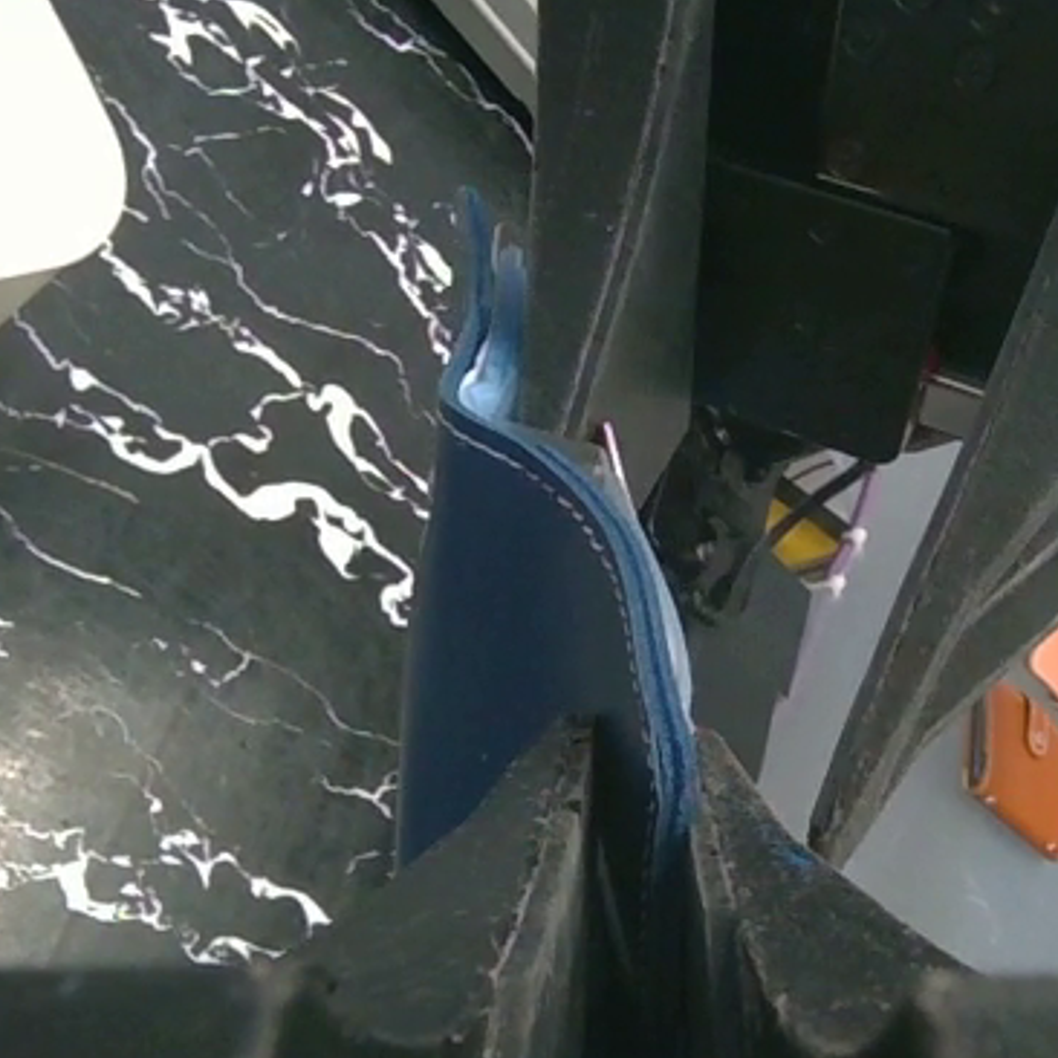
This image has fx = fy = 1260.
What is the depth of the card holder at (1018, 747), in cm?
74.6
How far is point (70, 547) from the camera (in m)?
0.362
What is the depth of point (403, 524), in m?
0.455
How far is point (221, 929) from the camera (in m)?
0.370
